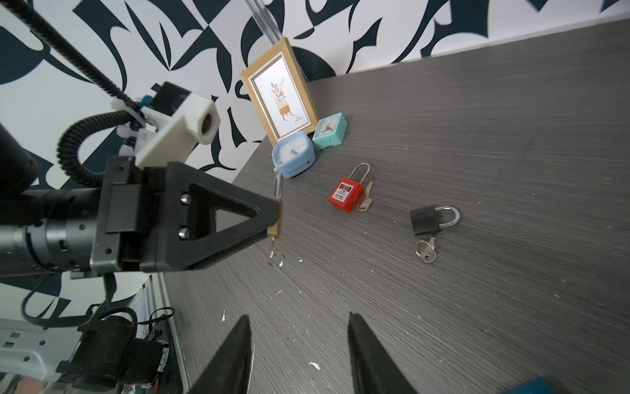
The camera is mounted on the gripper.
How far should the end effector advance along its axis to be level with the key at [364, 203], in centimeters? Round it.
24

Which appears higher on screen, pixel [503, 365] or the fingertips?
The fingertips.

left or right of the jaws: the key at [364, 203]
right

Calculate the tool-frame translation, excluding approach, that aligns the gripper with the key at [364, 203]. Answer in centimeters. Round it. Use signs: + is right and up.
10, -7

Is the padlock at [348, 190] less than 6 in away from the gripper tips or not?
Nope.

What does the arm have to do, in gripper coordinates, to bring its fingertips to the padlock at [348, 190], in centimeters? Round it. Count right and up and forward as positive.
8, -6, 26

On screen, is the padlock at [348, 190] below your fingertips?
Nope.

